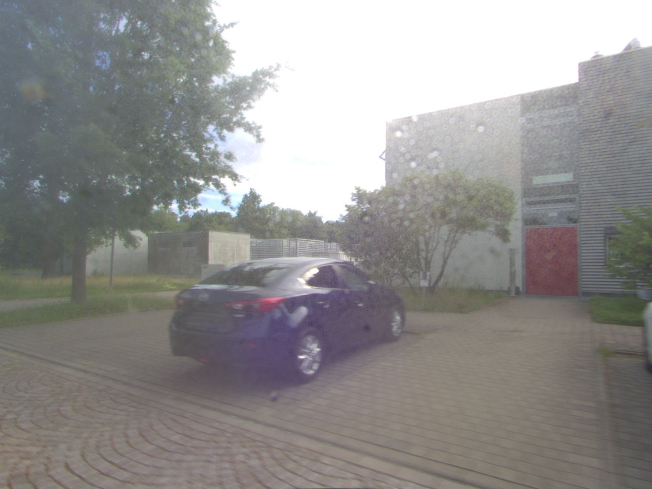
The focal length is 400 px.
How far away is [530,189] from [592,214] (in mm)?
2375

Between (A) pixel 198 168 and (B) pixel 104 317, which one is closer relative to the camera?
(B) pixel 104 317

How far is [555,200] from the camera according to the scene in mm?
15547

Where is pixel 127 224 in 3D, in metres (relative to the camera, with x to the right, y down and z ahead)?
(-5.82, -0.57, 11.85)

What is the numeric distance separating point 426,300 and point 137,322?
7667 mm

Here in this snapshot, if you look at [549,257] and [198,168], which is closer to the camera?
[198,168]

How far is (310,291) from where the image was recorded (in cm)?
501

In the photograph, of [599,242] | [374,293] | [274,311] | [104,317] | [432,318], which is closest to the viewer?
[274,311]

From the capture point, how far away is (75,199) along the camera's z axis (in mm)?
12377

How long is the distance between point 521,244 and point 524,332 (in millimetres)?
9407

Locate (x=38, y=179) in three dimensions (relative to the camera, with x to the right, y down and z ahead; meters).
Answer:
(-7.26, -1.56, 10.28)

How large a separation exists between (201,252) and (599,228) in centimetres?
2862

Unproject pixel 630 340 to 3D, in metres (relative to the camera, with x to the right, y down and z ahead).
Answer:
(5.20, 1.58, 6.71)

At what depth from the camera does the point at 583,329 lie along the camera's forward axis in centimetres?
779

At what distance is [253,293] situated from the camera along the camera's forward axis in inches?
170

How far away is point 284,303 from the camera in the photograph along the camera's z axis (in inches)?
174

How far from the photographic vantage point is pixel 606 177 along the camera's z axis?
14.4m

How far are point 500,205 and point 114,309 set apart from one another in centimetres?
1076

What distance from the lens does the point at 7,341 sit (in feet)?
23.7

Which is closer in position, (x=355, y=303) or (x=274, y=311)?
(x=274, y=311)

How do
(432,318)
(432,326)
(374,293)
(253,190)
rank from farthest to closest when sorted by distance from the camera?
(253,190) > (432,318) > (432,326) > (374,293)

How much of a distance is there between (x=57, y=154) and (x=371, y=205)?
8.49 m

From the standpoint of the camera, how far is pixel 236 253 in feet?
119
